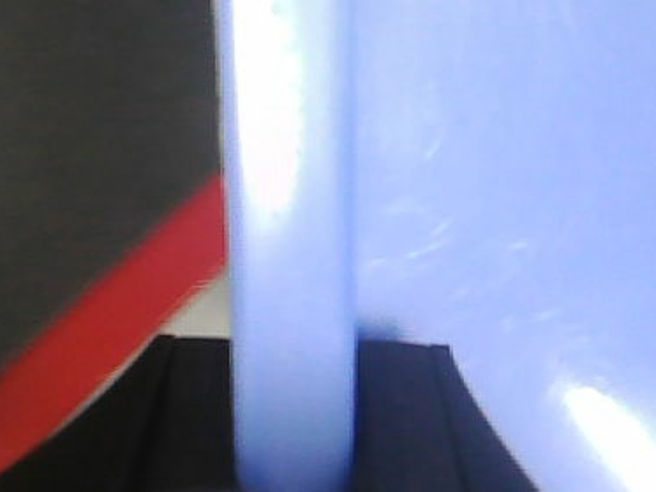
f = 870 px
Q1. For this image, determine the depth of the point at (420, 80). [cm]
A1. 13.1 cm.

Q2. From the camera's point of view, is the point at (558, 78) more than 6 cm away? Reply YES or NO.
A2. YES.

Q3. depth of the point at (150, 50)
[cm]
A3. 29.9 cm.

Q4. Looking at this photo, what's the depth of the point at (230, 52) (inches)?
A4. 3.1 in.

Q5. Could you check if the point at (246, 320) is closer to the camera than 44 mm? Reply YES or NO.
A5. NO.

